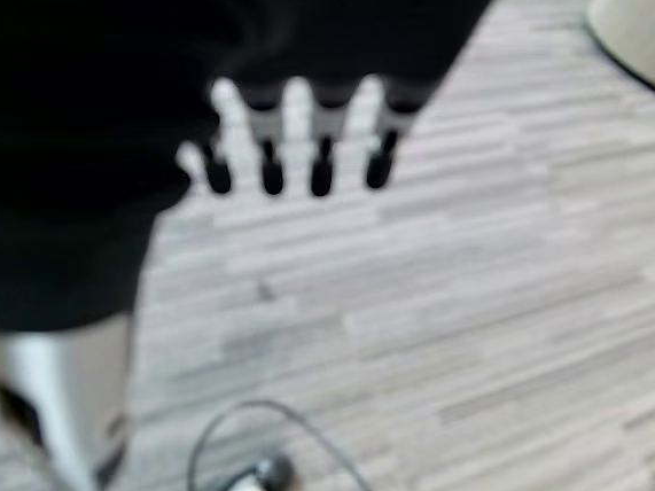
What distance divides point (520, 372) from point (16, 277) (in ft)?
2.424

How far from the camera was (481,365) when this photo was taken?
2.144 feet

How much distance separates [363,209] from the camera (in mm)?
810

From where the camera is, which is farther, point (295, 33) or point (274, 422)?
point (274, 422)

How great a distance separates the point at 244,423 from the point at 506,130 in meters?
0.960

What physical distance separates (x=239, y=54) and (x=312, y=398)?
59.6cm

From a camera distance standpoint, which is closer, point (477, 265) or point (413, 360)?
point (413, 360)

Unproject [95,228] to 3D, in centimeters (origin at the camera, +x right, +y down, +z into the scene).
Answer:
(-5.6, -0.4, 8.5)

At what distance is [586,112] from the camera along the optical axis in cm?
108.7

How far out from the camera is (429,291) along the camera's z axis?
0.721 meters

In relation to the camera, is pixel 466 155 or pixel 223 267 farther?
pixel 466 155

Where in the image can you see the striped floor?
(474, 305)

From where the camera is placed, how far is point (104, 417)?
123 mm

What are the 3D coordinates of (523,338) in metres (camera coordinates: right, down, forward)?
(0.364, 0.175, 0.692)

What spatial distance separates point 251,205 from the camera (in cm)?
78.0

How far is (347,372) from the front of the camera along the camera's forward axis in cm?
61.7

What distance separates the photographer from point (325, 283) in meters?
0.701

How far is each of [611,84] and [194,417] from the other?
4.837 ft
